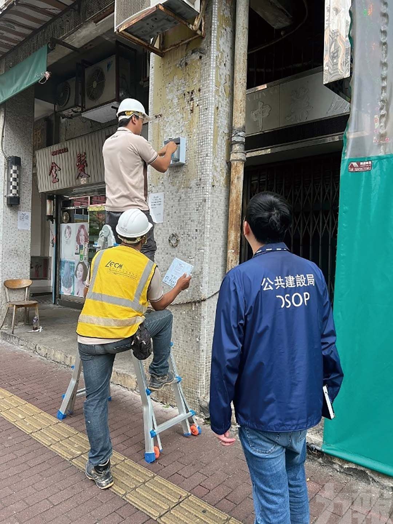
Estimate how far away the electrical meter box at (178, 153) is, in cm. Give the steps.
Endpoints: (175, 137), (175, 165)
Real size: about 27.9 cm
Apparent size = 165 - 137 = 28 px
Focal length: about 390 px
Distance = focal length * real size / apparent size = 390 * 27.9 / 28 = 388.6 cm
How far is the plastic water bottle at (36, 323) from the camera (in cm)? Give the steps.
Endpoints: (36, 315), (35, 331)
Real size: about 29.2 cm
Apparent size = sqrt((36 - 35)^2 + (331 - 315)^2) = 16 px
Distance = focal length * real size / apparent size = 390 * 29.2 / 16 = 711.8 cm
